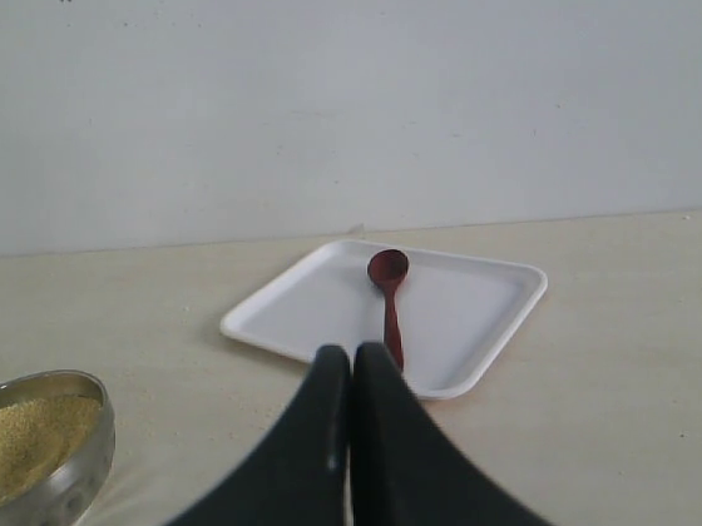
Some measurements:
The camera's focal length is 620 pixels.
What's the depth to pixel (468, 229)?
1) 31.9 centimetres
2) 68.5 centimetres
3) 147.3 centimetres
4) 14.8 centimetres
2) 68.5 centimetres

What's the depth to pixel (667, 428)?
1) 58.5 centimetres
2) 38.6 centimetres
2) 38.6 centimetres

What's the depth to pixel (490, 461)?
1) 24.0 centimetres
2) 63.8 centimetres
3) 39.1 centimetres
3) 39.1 centimetres

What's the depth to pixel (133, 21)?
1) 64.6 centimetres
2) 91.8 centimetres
1) 64.6 centimetres

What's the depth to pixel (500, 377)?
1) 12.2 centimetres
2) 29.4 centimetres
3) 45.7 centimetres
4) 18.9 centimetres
3) 45.7 centimetres

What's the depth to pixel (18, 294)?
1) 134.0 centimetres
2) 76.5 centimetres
2) 76.5 centimetres

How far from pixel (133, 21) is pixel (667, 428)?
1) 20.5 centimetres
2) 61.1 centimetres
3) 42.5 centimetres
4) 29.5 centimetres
2) 61.1 centimetres

